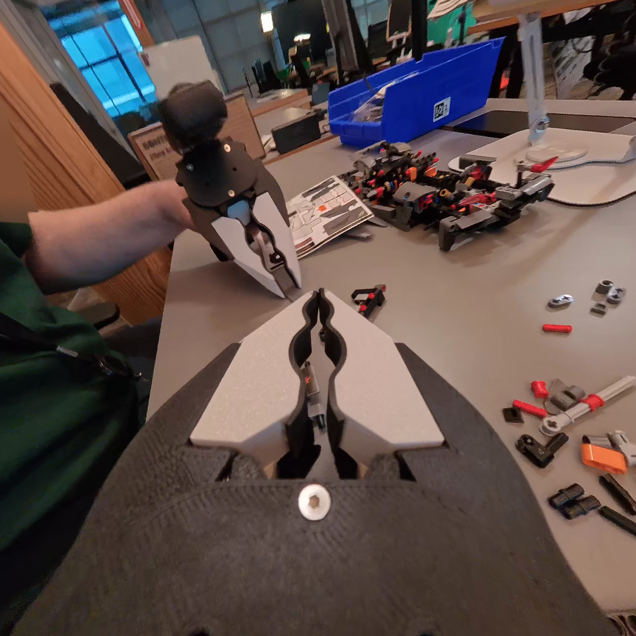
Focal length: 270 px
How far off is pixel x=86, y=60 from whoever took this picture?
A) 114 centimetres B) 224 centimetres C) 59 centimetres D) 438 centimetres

D) 438 centimetres

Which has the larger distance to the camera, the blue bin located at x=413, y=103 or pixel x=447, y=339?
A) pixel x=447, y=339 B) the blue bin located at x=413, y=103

B) the blue bin located at x=413, y=103

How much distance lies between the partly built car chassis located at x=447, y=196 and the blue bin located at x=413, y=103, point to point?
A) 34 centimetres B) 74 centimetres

A) 34 centimetres

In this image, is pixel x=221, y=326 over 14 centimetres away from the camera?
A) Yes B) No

A) Yes

